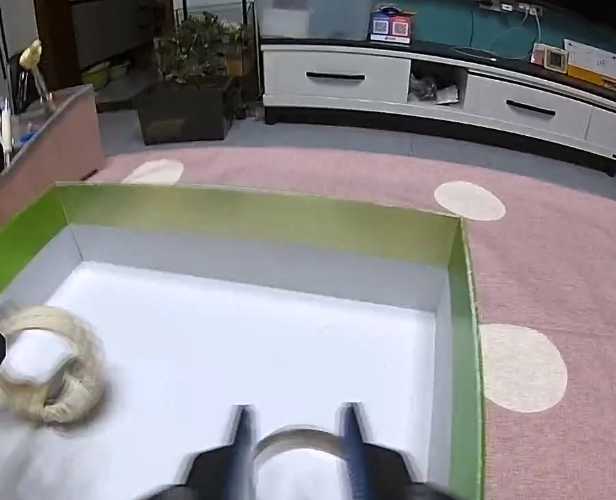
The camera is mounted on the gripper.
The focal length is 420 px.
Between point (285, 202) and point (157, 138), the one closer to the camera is point (285, 202).
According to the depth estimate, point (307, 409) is 20.3 centimeters from the camera.
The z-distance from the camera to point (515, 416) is 19.7 centimeters.
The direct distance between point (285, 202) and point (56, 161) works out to 30.5 centimeters.
